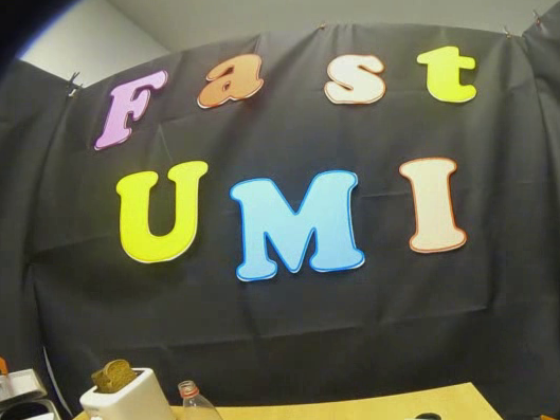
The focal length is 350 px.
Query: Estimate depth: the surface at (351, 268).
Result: Approximately 86.8 centimetres.
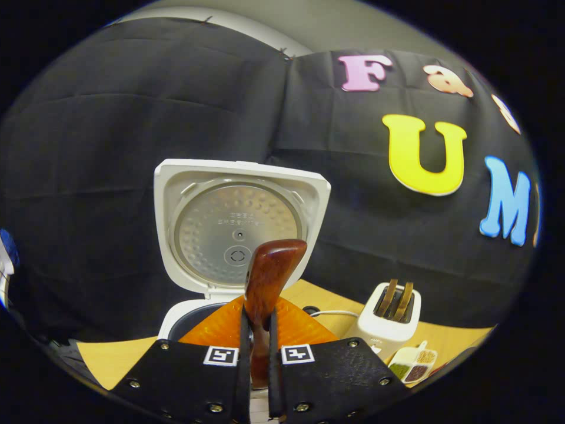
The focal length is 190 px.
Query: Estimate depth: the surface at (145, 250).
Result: Approximately 65.4 centimetres.
